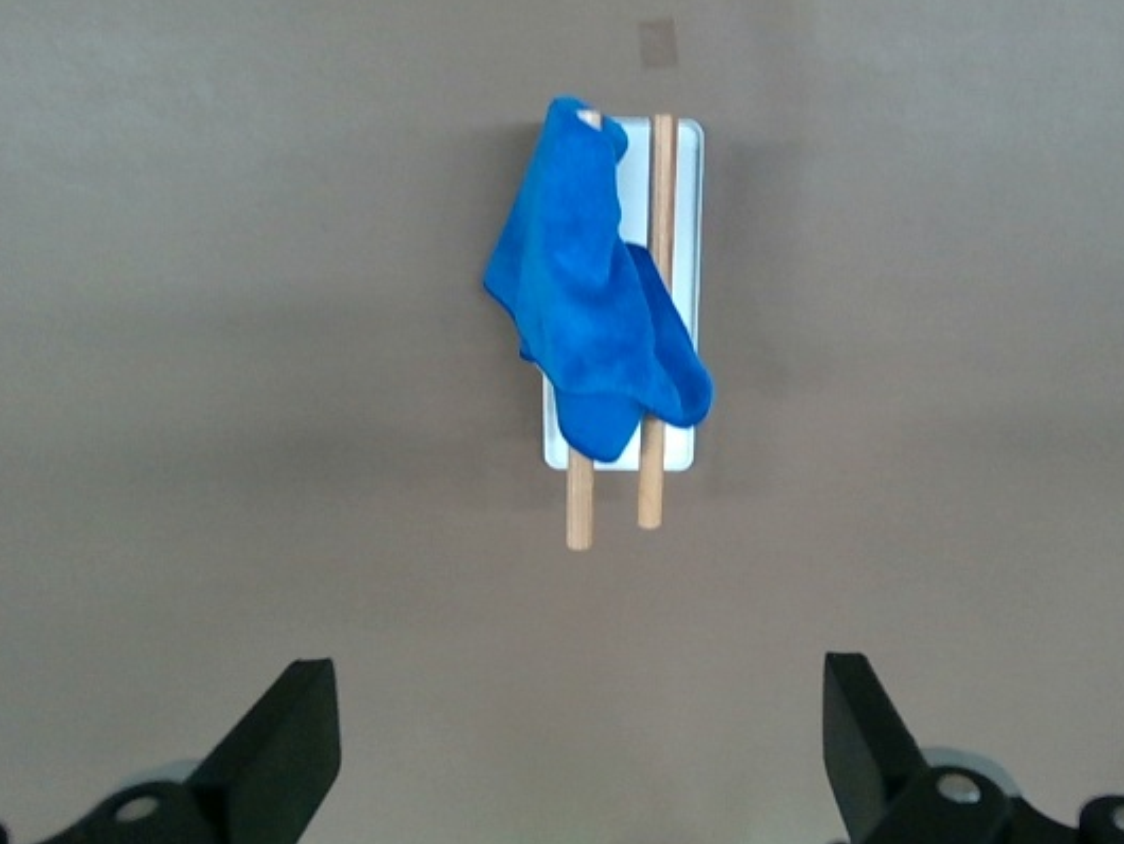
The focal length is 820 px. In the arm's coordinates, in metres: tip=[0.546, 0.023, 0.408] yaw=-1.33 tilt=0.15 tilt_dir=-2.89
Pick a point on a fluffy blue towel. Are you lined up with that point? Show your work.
Fluffy blue towel: at (584, 297)
Going straight down, the gripper lands at: (614, 357)
Error right in the picture ≈ -0.015 m
Error up in the picture ≈ 0.030 m
Picture right, in the arm's axes = (cos(yaw), sin(yaw)) = (cos(-1.33), sin(-1.33)) = (0.238, -0.971)
Picture up, in the arm's axes = (-sin(yaw), cos(yaw)) = (0.971, 0.238)
Move = error right · picture right + error up · picture up = -0.015 · (0.238, -0.971) + 0.030 · (0.971, 0.238) = (0.026, 0.022) m
New position = tip + move = (0.546, 0.023) + (0.026, 0.022) = (0.572, 0.045) m
Distance to move = √(0.026² + 0.022²) = 0.034 m
Lined up (within 0.02 m)? 0.034 ≥ 0.02, so no
